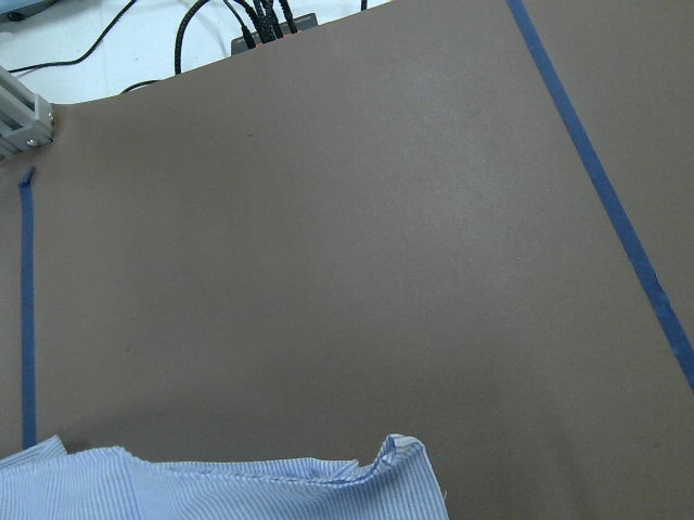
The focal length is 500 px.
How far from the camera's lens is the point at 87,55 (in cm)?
58.2

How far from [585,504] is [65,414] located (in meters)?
0.316

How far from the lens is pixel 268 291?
1.085 ft

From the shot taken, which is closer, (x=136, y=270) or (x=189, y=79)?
(x=136, y=270)

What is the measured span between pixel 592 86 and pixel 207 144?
0.276 meters

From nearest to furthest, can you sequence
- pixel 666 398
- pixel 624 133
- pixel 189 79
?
pixel 666 398
pixel 624 133
pixel 189 79

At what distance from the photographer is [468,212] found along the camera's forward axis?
12.74 inches

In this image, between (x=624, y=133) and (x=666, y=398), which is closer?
(x=666, y=398)

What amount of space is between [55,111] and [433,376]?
1.198ft

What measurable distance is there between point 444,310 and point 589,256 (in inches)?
3.63

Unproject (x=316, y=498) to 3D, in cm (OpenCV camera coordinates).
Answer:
(-1.7, 12.9, 26.9)

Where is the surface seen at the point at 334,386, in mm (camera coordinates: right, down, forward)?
(-8, 77, 302)

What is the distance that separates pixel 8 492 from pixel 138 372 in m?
0.108

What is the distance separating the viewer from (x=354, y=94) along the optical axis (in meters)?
0.371

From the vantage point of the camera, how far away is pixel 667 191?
30.5cm

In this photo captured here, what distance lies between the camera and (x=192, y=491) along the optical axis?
0.964 ft

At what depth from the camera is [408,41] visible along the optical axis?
1.240ft

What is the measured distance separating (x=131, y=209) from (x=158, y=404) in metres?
0.146

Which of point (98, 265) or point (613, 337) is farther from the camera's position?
point (98, 265)

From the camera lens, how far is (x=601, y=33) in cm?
35.0

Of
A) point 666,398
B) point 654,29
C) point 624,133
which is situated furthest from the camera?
point 654,29

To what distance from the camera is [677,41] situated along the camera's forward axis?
337 mm

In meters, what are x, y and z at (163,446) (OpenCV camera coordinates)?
(-0.114, 0.116, 0.309)
